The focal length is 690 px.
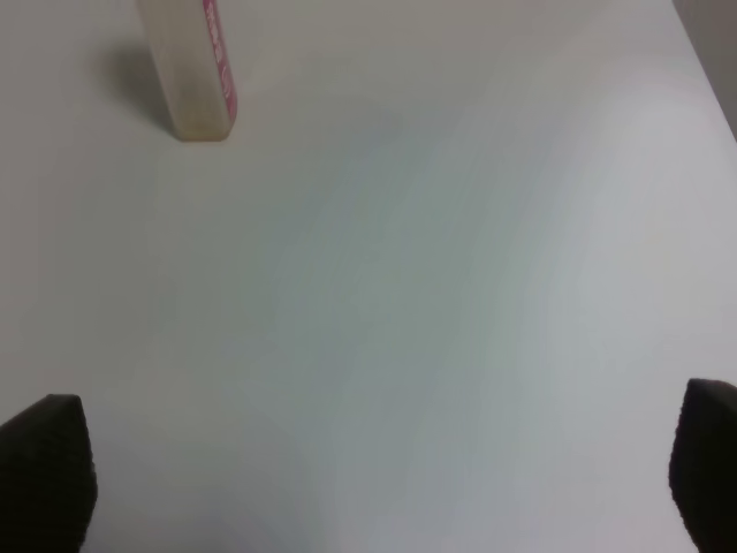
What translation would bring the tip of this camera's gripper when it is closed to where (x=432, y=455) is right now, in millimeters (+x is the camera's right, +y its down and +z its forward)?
(28, 55, 223)

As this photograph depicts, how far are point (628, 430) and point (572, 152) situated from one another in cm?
20.8

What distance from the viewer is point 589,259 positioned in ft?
1.379

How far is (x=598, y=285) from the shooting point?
1.338ft

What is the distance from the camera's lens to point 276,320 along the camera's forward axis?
394mm

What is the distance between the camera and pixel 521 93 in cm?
51.9

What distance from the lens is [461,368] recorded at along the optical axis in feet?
1.227

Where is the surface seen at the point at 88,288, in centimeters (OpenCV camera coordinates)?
(-16.3, 0.4, 41.0)

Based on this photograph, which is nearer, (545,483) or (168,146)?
(545,483)

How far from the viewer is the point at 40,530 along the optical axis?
4.03 inches

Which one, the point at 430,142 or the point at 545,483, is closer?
the point at 545,483

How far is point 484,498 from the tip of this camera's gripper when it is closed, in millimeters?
228

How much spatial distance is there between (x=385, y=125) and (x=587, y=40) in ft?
0.627

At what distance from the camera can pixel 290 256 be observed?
1.391 ft

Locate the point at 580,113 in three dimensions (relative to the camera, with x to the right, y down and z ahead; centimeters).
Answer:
(15.5, -12.1, 50.4)

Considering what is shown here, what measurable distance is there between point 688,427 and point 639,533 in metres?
0.232

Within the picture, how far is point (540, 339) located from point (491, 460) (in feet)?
0.259

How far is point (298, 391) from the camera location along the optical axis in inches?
14.41

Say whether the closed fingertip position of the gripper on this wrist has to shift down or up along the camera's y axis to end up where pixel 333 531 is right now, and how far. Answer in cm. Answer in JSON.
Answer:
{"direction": "down", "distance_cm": 8.4}

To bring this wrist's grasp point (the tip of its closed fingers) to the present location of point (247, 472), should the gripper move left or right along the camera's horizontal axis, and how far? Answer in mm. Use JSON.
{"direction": "left", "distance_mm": 62}

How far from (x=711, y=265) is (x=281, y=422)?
26.8 centimetres

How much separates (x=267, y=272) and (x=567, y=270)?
179mm

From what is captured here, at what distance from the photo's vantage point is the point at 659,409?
1.174 feet

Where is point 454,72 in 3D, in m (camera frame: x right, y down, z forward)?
(0.068, -0.161, 0.537)

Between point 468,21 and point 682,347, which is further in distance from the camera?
point 468,21
